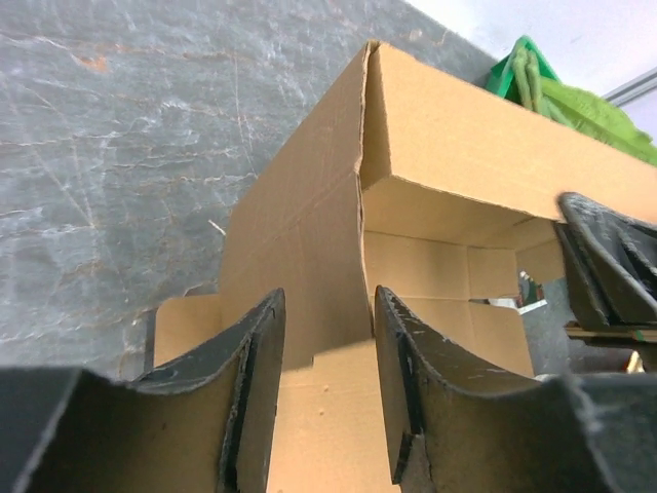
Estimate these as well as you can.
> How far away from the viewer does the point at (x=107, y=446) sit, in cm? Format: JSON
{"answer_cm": 3.9}
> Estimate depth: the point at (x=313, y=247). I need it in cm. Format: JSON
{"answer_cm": 17.6}
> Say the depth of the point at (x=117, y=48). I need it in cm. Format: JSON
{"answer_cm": 29.1}
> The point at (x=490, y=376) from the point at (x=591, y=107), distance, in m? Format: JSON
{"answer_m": 0.652}
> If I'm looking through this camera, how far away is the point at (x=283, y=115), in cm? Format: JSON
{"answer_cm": 36.3}
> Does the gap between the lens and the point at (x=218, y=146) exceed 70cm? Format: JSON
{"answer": false}
